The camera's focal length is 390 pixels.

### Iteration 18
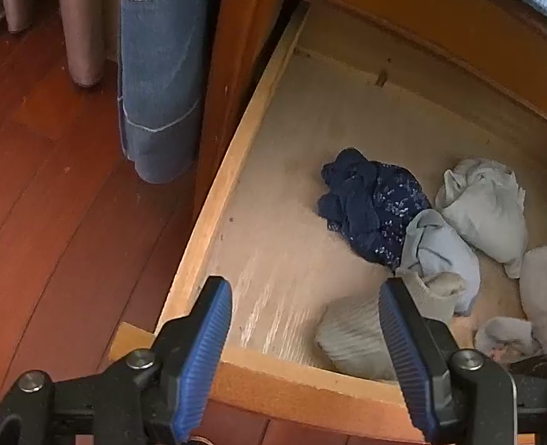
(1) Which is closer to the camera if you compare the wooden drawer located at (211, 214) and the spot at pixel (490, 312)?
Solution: wooden drawer located at (211, 214)

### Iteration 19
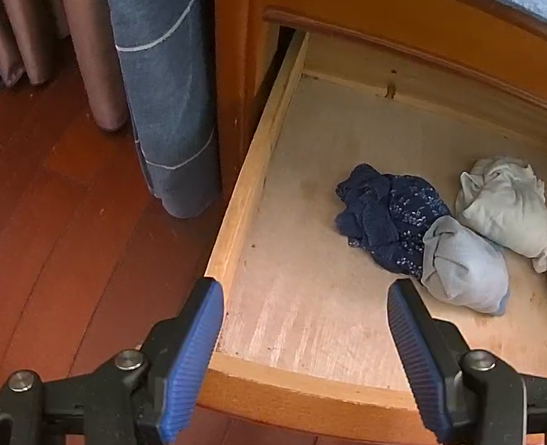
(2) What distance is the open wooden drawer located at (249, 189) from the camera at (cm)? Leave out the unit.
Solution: 22.9
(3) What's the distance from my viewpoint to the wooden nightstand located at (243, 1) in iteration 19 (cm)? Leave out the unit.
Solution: 18.9
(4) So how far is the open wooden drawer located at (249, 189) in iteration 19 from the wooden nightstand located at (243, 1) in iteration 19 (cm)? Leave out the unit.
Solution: 11.1
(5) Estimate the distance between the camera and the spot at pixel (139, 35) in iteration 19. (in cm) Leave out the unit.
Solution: 16.7
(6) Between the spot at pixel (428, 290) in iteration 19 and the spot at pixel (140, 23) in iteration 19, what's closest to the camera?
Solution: spot at pixel (140, 23) in iteration 19
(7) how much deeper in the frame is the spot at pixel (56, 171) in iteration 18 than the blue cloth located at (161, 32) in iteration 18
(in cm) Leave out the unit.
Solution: 32.9
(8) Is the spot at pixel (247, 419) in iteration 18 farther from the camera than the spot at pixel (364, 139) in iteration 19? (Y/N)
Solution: Y
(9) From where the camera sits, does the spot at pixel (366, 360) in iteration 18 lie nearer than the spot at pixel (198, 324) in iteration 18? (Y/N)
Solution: N
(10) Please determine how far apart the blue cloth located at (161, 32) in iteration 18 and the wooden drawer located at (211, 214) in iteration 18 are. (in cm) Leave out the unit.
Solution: 10.1
